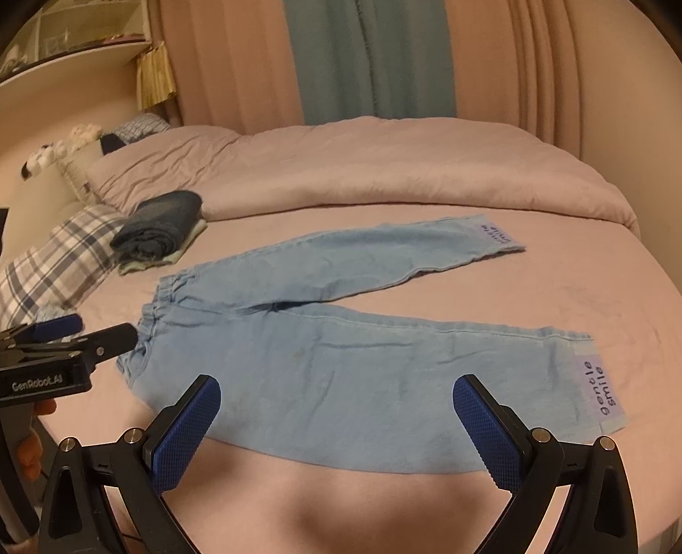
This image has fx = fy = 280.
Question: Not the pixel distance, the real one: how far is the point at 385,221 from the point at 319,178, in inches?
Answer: Around 7.0 inches.

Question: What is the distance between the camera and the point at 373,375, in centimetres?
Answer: Around 26.6 centimetres.

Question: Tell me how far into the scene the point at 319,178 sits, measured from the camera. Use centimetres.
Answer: Around 57.1 centimetres.

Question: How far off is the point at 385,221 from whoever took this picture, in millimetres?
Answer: Around 508 millimetres.

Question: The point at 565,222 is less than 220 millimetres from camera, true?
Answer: No.

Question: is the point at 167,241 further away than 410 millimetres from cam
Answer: Yes.

